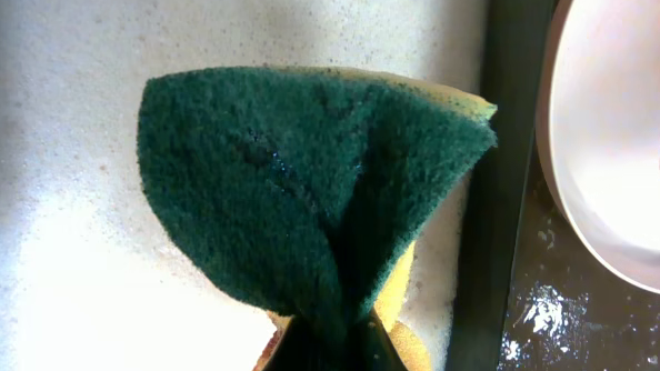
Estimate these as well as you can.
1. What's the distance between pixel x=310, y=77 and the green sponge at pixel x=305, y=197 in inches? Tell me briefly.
About 0.9 in, straight-line.
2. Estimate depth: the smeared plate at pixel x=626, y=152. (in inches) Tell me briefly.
I'd estimate 6.2 in.
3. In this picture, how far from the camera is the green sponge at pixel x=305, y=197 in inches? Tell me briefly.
3.0 in from the camera.
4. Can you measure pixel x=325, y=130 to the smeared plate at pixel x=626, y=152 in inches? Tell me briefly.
It comes to 6.2 in.
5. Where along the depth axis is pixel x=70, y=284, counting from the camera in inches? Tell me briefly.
Maybe 5.0 in.
